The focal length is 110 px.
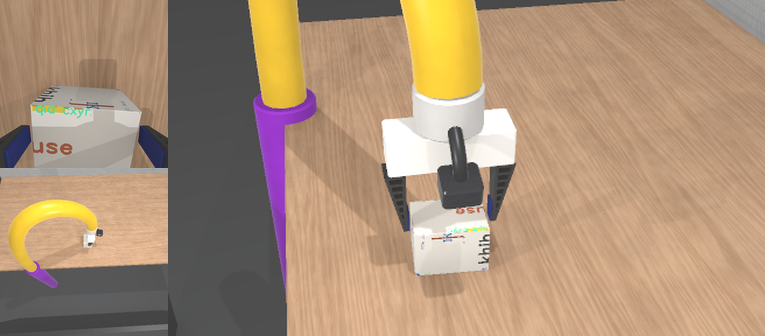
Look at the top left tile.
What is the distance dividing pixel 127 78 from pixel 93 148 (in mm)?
83

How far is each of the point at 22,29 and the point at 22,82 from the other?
5.9 centimetres

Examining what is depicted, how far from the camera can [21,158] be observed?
0.521 ft

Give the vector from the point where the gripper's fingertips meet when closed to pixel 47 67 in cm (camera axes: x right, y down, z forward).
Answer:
(-4.2, -5.7, 3.9)

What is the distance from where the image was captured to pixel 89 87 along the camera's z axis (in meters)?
0.130

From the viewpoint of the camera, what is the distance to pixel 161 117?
0.139 m

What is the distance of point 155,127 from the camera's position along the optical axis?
0.143m

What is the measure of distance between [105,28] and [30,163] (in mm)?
205

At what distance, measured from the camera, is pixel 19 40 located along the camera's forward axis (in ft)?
0.393

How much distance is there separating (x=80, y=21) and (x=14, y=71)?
0.303 ft

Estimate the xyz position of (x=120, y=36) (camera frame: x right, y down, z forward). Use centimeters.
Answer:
(3.8, -5.0, 11.7)

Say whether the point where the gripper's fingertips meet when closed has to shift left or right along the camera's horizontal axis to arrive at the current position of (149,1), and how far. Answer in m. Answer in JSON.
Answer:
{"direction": "right", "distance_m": 0.064}

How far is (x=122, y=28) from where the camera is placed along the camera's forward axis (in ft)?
0.378

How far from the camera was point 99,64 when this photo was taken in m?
0.125

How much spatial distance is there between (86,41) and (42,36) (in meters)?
0.047

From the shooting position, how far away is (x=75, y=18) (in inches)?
4.48

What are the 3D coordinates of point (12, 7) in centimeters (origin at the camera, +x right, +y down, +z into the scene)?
(-7.3, -7.7, 11.2)

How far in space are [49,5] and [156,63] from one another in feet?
0.424

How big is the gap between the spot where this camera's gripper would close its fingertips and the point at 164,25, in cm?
13.1

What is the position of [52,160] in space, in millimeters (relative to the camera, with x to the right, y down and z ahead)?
(-26, 61, 89)

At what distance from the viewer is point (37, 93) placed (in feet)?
0.441
